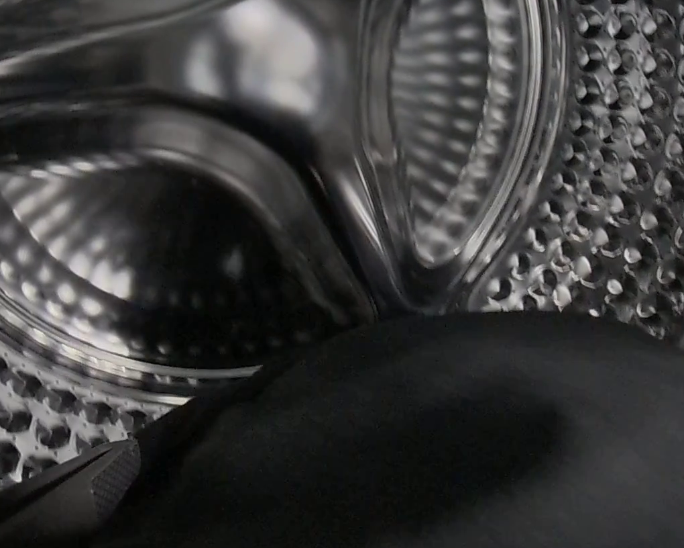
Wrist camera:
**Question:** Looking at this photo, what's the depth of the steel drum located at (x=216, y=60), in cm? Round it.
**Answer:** 15

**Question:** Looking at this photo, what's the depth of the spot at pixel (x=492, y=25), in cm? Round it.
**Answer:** 23

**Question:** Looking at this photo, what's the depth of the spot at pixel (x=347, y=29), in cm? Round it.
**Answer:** 16

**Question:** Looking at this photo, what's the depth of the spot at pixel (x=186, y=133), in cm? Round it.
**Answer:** 17

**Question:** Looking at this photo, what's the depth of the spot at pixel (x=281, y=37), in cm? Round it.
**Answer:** 16

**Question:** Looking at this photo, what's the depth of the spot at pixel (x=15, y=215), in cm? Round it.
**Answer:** 15

